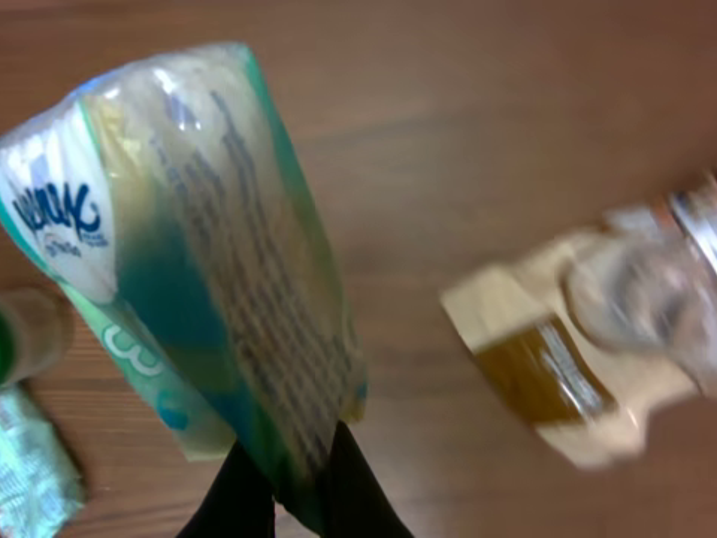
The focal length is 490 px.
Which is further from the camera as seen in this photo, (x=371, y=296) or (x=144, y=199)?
(x=371, y=296)

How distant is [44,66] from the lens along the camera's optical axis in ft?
1.116

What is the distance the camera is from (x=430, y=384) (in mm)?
364

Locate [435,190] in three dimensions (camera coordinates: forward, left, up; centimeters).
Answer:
(35.5, -5.4, 5.6)

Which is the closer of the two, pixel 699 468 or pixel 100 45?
pixel 100 45

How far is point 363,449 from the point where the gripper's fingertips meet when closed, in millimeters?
290

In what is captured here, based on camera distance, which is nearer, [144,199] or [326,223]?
[144,199]

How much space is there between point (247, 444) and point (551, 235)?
0.331m

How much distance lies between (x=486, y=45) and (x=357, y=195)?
0.453 ft

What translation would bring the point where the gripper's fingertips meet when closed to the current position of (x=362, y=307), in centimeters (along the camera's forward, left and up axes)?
(26.5, -1.1, 0.6)

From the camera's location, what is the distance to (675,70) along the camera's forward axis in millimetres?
356

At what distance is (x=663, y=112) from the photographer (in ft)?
1.173

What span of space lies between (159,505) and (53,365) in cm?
13.8

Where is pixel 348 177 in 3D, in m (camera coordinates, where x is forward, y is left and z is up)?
(0.353, 0.008, 0.067)

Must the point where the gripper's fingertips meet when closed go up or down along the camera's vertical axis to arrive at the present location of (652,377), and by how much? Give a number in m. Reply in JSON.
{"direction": "down", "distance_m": 0.033}

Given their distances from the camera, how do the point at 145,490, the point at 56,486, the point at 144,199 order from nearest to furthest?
the point at 144,199
the point at 56,486
the point at 145,490

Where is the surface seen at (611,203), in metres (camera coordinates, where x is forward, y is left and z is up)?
(0.360, -0.178, 0.046)

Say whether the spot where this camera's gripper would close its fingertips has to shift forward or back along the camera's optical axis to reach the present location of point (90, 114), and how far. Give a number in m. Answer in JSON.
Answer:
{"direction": "back", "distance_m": 0.041}

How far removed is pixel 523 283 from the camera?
1.109ft

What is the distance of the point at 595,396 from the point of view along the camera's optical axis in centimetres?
31.2

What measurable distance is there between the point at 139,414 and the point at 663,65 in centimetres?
45.7

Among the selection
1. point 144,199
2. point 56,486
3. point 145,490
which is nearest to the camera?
point 144,199

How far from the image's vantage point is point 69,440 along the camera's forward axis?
0.359 meters

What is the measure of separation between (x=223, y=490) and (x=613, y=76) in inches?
15.22

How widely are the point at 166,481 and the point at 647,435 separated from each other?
36.1cm

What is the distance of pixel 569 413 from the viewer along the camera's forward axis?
31.8cm

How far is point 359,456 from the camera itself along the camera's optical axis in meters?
0.077
